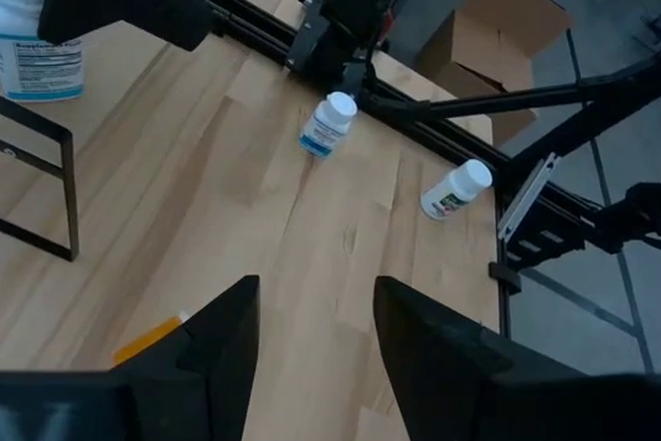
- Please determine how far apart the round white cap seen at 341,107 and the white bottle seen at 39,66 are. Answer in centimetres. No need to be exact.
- About 34 cm
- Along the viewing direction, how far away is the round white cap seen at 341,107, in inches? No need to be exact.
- About 20 in
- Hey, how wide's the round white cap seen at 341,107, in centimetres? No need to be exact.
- About 4 cm
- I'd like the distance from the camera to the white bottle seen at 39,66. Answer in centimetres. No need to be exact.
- About 25 cm
